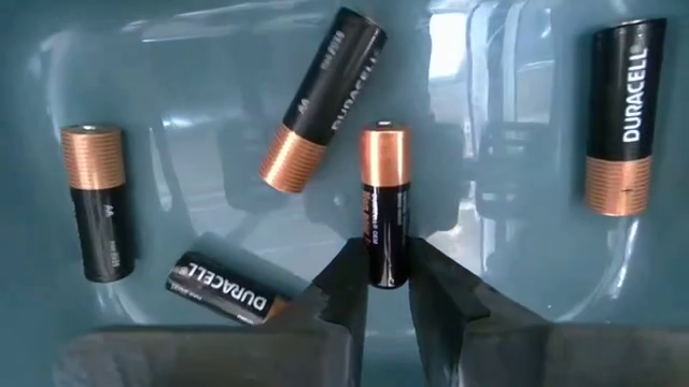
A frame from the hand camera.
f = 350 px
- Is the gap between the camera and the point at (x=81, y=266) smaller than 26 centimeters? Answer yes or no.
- Yes
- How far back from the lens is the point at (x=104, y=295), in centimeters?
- 12.5 centimeters.
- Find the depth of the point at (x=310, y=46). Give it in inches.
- Roughly 3.7 inches from the viewpoint.
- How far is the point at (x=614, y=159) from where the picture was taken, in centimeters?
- 9.1 centimeters or so.
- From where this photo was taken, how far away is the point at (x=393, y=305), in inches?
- I'd say 4.8 inches.
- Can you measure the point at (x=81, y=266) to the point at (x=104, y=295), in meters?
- roughly 0.014 meters
